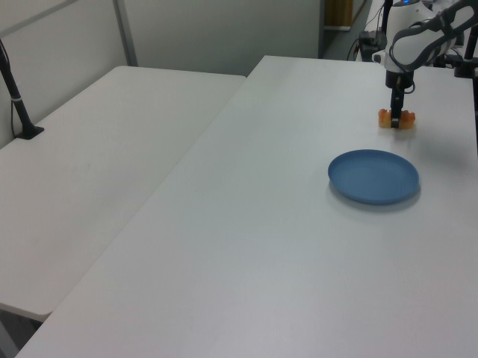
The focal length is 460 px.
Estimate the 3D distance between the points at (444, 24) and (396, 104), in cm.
29.7
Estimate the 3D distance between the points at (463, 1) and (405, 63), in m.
0.188
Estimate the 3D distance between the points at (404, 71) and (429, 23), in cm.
22.7
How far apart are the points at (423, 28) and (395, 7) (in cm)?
15.3
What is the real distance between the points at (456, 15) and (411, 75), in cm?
28.6
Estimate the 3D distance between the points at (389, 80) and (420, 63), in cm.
19.0
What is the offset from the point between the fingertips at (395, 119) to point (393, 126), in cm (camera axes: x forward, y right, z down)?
-4.3, -2.1, 2.5
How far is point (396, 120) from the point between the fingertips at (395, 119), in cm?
6.2
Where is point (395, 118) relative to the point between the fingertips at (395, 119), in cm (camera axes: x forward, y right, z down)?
-6.0, -2.1, 0.6
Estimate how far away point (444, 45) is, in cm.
112.6
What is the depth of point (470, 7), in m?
0.969
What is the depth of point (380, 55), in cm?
129.2
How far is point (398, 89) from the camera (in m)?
1.287
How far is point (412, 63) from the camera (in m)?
1.107
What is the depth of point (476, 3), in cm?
95.7
